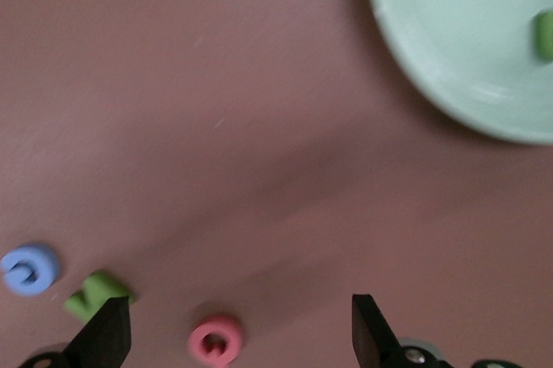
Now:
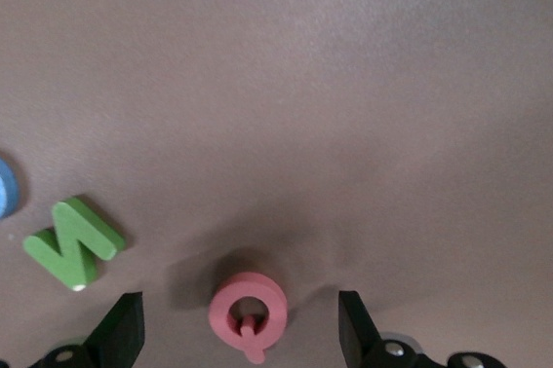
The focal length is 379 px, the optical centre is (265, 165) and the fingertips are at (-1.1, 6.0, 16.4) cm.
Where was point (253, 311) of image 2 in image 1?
[220, 339]
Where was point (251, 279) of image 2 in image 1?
[218, 319]
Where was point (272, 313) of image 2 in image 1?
[232, 341]
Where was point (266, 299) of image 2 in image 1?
[228, 332]
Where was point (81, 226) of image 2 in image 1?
[103, 288]
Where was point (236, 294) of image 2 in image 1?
[207, 330]
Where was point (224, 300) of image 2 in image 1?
[199, 334]
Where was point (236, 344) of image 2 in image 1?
[205, 362]
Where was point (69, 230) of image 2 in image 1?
[96, 292]
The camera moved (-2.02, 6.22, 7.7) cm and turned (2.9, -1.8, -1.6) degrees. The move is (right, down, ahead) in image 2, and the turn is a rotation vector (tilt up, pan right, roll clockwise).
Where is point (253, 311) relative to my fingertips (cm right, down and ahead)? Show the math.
Match in image 1: (220, 339)
Lens distortion: small
With the camera's turn undone = (220, 339) rotated by (-2.9, 1.8, 1.6) degrees = (226, 361)
Shift in y = 361 - 311 = 50 px
Pixels from centre = 361 - 165 = 196 px
Depth = (focal length * move down - pixels from centre * move ahead) / shift = (379 * 6.22 - 196 * 7.7) / 50 = (2357.38 - 1509.2) / 50 = 848.18 / 50 = 17.0 cm
Right of the camera = (x - centre x) * depth / focal length = (253 - 265) * 17.0 / 379 = -0.5 cm
Down from the camera = (y - centre y) * depth / focal length = (311 - 165) * 17.0 / 379 = 6.5 cm
From the fingertips = (right, down, depth) - fingertips = (-0.5, 6.5, 17.0) - (-1.1, 6.0, 16.4) = (0.6, 0.5, 0.6) cm
Between the fingers? maybe
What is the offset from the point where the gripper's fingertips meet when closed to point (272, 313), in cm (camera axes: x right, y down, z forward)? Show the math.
Match in image 1: (232, 341)
Lens distortion: small
With the camera's turn undone = (232, 341) rotated by (-2.9, 1.8, 1.6) degrees = (238, 364)
Shift in y = 364 - 313 = 51 px
Pixels from centre = 364 - 165 = 199 px
Depth = (focal length * move down - pixels from centre * move ahead) / shift = (379 * 6.22 - 199 * 7.7) / 51 = (2357.38 - 1532.3) / 51 = 825.08 / 51 = 16.2 cm
Right of the camera = (x - centre x) * depth / focal length = (272 - 265) * 16.2 / 379 = 0.3 cm
Down from the camera = (y - centre y) * depth / focal length = (313 - 165) * 16.2 / 379 = 6.3 cm
From the fingertips = (right, down, depth) - fingertips = (0.3, 6.3, 16.2) - (-1.1, 6.0, 16.4) = (1.4, 0.3, -0.2) cm
Between the fingers? yes
